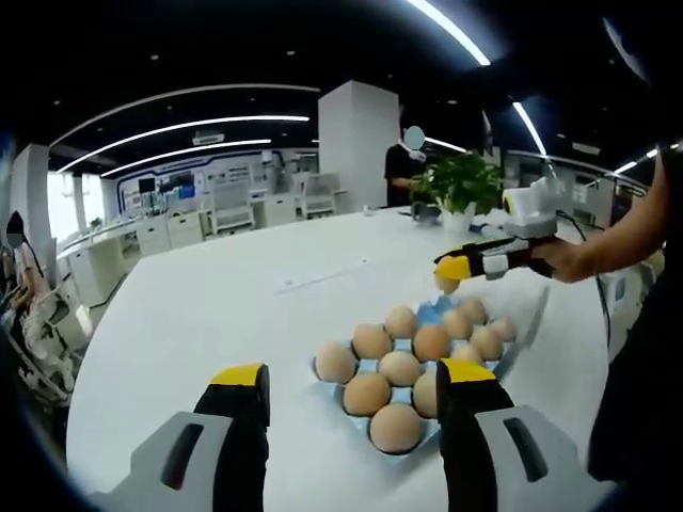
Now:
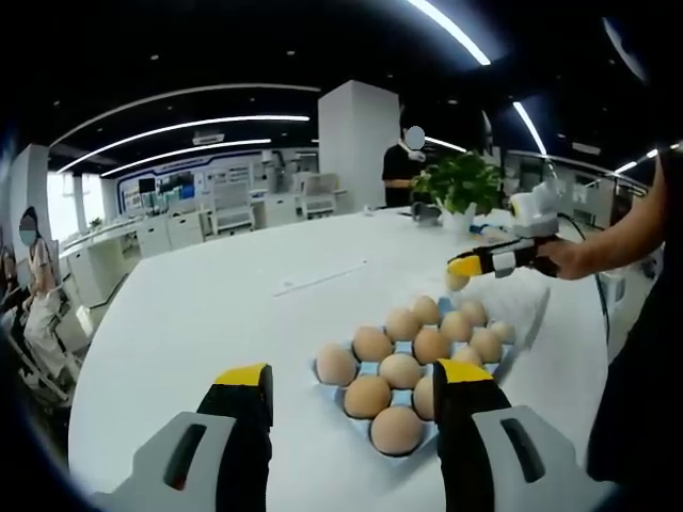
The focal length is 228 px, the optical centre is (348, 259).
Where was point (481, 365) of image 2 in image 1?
[482, 363]
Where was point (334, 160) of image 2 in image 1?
[334, 160]
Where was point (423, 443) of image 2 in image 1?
[423, 441]
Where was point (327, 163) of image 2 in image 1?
[326, 163]
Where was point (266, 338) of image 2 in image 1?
[265, 337]
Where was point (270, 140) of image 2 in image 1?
[270, 140]
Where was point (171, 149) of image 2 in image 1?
[171, 149]
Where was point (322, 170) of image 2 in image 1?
[322, 170]
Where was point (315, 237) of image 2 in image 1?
[314, 236]
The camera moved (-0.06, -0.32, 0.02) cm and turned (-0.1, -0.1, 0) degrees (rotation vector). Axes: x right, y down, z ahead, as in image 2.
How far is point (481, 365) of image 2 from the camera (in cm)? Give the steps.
In image 1: (482, 363)
Lens distortion: too large to triangulate
Depth: about 18.6 cm
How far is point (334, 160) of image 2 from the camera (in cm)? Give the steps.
In image 1: (334, 160)
Lens distortion: too large to triangulate
Depth: about 345.7 cm
